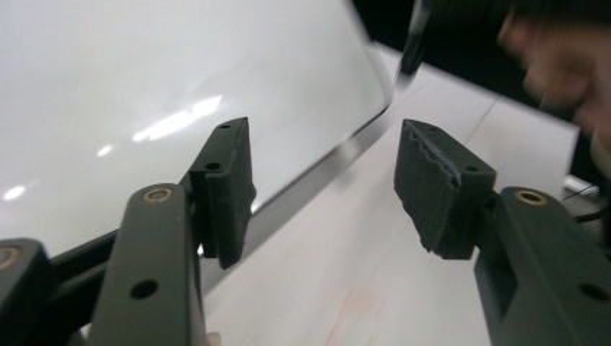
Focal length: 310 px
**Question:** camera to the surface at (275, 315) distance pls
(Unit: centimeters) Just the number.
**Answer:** 20

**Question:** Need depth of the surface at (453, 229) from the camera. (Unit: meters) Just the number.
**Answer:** 0.08

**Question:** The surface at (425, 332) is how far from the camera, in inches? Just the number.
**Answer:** 8

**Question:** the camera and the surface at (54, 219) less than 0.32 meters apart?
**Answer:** yes

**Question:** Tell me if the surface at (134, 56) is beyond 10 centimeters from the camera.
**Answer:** yes

